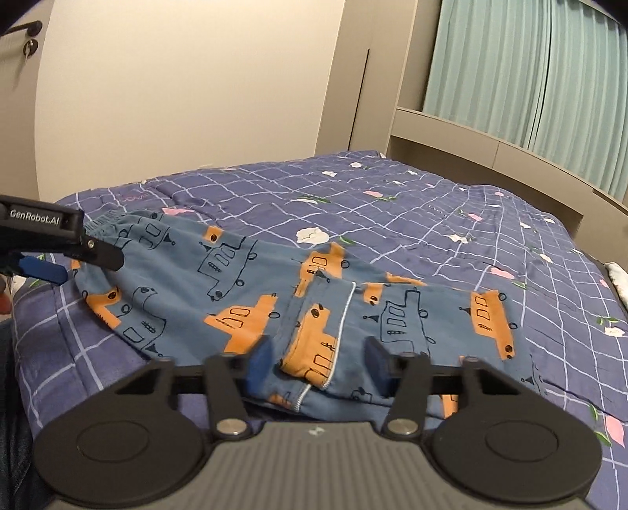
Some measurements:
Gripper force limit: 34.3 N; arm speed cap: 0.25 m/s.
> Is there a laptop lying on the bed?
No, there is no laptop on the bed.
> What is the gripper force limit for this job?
The gripper force limit is 34.3 N.
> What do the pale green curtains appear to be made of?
They appear to be made of fabric.
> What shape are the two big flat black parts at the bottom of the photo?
Round, like discs
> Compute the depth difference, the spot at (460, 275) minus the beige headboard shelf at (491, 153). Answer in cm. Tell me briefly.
Close to -108 centimetres.
